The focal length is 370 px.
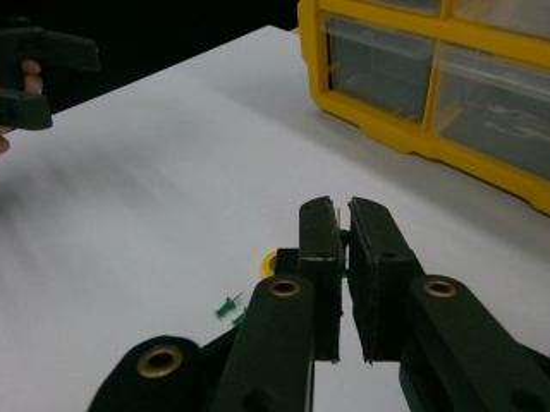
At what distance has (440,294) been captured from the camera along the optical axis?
0.067m

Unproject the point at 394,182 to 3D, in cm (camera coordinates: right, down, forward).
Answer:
(10.3, -2.0, 31.4)

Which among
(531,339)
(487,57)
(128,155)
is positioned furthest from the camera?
(128,155)

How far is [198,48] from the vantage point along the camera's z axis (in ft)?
4.412

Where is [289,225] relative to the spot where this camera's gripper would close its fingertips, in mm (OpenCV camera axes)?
(-7, 9, 186)

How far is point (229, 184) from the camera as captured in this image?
34.6 centimetres

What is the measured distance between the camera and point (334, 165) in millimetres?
342

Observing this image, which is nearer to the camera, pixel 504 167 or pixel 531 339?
pixel 531 339

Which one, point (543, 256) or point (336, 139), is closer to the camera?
point (543, 256)

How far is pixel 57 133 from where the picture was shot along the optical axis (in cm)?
45.6

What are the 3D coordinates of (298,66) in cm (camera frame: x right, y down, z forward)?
(3.2, -18.8, 50.0)

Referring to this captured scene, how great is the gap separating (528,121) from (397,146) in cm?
11.3

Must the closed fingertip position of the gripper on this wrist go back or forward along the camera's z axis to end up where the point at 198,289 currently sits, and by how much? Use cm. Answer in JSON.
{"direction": "forward", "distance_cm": 15.8}

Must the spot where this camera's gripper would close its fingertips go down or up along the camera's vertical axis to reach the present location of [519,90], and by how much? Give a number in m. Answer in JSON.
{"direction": "up", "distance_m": 0.081}

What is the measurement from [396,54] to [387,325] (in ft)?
0.931

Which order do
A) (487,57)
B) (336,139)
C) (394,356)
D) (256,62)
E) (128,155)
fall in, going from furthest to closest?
(256,62), (128,155), (336,139), (487,57), (394,356)

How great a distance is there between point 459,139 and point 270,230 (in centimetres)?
17.3

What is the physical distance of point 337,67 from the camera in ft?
1.209

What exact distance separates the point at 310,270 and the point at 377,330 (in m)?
0.019

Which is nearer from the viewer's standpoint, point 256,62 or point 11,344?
point 11,344

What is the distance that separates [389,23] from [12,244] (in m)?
0.356

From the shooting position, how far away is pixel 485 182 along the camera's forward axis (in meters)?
0.297

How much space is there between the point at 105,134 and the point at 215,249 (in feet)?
0.767

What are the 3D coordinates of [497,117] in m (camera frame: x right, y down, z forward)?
(0.166, -0.066, 0.264)

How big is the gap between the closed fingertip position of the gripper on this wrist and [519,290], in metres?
0.186

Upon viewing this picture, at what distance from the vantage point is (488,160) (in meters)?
0.281

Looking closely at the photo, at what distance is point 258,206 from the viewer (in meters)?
0.319
